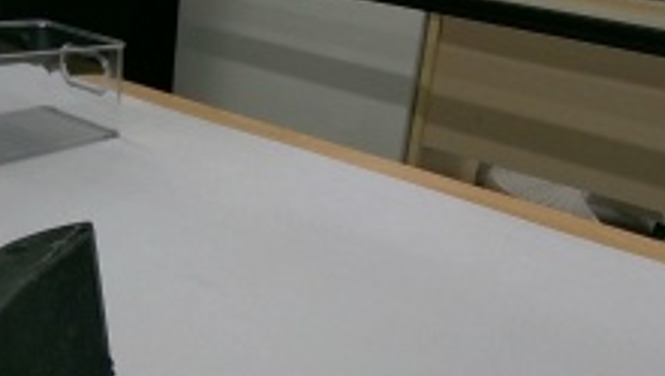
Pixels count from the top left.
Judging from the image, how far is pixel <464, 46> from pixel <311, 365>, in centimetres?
134.7 cm or so.
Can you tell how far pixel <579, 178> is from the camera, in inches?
Around 58.1 in.
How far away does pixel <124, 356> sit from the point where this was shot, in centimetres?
Roughly 27.2 cm.
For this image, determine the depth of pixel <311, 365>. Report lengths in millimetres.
280 mm or so.
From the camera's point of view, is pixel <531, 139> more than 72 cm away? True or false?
true
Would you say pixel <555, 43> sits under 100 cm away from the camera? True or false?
false
